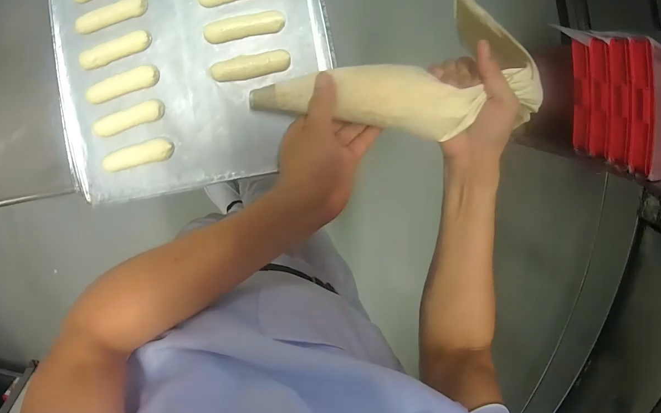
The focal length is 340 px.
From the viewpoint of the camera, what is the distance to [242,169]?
380mm

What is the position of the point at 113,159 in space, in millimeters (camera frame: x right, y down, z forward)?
(-250, -56, 338)

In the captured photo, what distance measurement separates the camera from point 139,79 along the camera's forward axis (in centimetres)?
31.2

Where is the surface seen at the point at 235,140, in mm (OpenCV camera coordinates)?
(-106, -75, 371)

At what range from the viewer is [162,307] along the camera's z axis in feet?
0.861

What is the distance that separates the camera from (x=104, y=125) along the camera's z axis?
1.034 ft

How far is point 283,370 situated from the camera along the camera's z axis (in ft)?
0.810

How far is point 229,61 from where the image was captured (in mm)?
338

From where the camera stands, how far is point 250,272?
1.005 feet

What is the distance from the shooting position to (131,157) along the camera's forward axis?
34.1cm

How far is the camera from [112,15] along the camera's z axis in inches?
11.13
